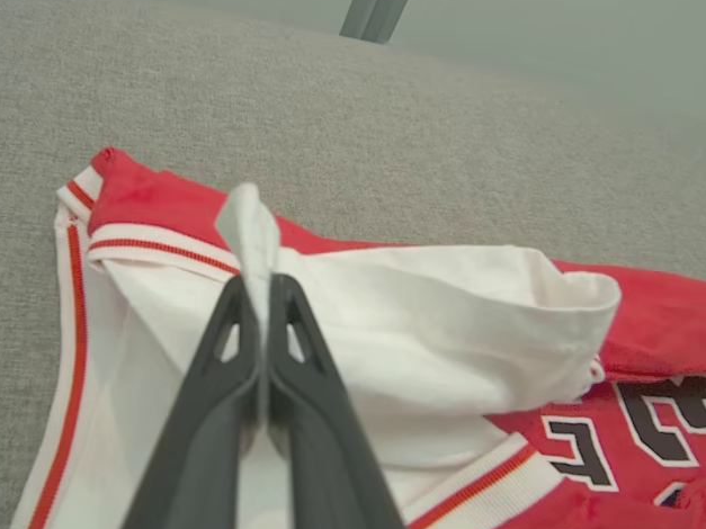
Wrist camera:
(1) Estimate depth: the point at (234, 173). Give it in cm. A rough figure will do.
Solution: 24 centimeters.
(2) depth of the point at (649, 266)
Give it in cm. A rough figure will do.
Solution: Estimated at 32 centimeters.
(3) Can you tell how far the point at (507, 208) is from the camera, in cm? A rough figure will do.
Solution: 30 centimeters from the camera.
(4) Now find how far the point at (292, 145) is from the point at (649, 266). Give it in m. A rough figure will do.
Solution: It comes to 0.19 meters.
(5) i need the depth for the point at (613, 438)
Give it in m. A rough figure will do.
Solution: Somewhere near 0.22 meters.
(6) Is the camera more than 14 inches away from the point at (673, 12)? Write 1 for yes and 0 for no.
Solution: 1
